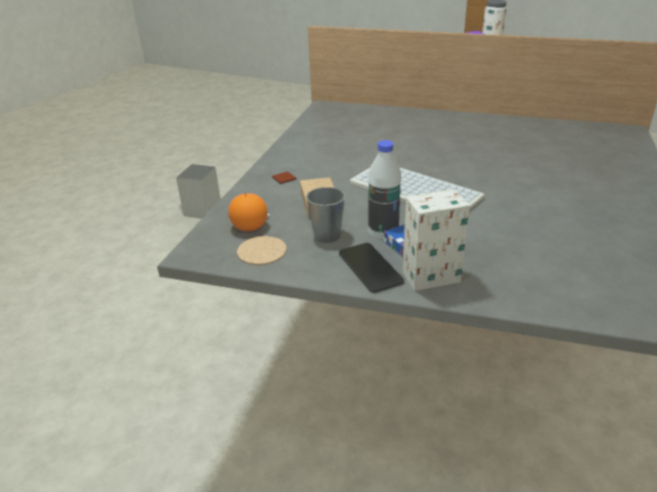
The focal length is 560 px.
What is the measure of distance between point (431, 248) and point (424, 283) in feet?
0.248

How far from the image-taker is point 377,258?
109.8 cm

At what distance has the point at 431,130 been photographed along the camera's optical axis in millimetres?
1666

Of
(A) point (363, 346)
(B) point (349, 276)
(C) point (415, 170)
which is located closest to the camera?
(B) point (349, 276)

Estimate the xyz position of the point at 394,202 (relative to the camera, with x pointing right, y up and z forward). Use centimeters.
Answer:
(13.5, 8.9, 113.1)

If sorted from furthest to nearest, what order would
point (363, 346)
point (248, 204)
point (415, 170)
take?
point (363, 346) → point (415, 170) → point (248, 204)

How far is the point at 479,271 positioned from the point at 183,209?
74.11 inches

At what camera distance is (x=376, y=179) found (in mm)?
1104

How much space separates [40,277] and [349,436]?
147.6 cm

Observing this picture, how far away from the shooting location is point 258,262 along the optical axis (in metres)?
1.108

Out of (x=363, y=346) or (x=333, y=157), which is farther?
(x=363, y=346)

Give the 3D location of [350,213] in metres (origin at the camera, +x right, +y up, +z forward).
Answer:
(0.050, 0.074, 1.266)

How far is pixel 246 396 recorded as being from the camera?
1.738 meters

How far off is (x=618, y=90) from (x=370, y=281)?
3.649 ft

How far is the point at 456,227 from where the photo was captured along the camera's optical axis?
965 mm

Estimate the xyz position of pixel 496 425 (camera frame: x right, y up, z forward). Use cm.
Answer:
(48.8, -52.4, 160.2)

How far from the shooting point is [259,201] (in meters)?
1.187

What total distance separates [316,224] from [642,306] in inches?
24.56

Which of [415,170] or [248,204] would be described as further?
[415,170]

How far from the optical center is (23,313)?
2.121 meters

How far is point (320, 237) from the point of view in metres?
1.161

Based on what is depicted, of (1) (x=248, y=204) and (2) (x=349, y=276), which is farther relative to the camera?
(1) (x=248, y=204)

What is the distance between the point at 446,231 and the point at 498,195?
1.368ft
